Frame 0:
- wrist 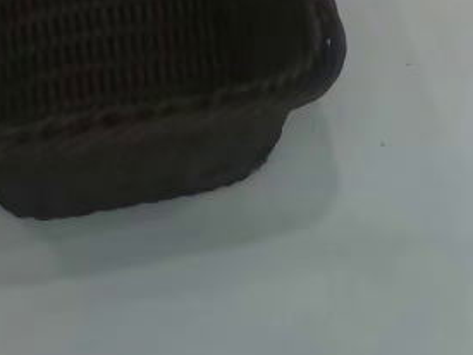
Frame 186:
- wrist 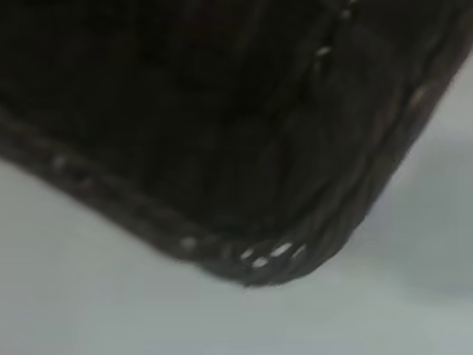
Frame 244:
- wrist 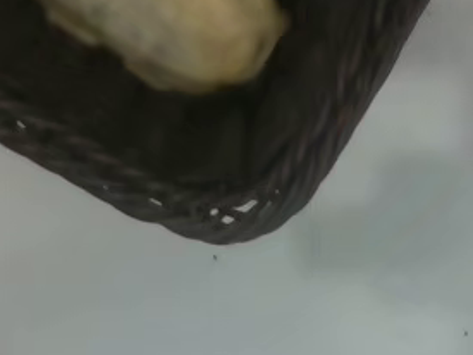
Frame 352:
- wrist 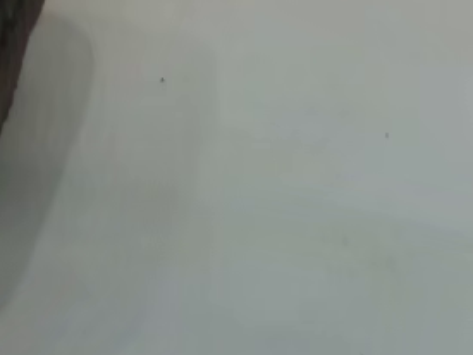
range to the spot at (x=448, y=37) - 0.582m
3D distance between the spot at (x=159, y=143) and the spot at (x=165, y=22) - 0.081m
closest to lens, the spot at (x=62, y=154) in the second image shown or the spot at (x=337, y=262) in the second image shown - the spot at (x=62, y=154) in the second image shown
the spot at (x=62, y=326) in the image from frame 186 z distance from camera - 0.441m
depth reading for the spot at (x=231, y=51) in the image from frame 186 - 0.400m
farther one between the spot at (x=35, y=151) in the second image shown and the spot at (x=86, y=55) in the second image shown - the spot at (x=86, y=55) in the second image shown
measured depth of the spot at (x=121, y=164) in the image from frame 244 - 0.328m
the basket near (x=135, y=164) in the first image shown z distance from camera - 0.441m
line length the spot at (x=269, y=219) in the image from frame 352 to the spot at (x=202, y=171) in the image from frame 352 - 0.043m
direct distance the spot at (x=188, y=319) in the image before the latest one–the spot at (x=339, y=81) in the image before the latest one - 0.156m
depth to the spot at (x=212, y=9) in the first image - 0.565m
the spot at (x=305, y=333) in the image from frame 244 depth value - 0.427m
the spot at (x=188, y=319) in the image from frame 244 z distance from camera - 0.432m
